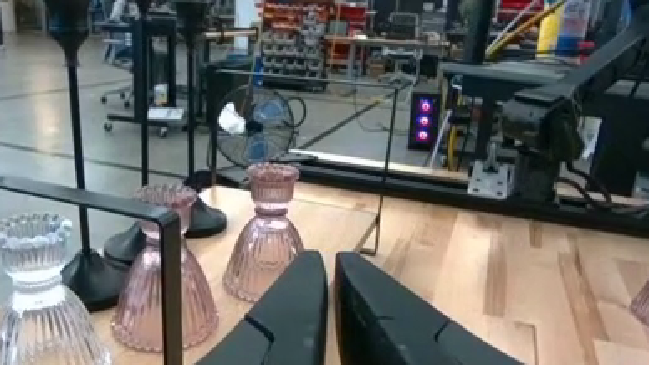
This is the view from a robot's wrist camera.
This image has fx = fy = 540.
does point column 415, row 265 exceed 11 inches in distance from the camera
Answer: yes
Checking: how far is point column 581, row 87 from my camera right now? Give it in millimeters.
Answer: 683 millimeters
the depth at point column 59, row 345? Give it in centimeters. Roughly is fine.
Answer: 26 centimeters
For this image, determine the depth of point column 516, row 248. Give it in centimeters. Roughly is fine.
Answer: 52 centimeters
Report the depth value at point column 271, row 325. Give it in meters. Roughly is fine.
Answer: 0.07 meters
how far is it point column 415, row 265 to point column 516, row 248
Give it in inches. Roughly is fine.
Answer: 4 inches
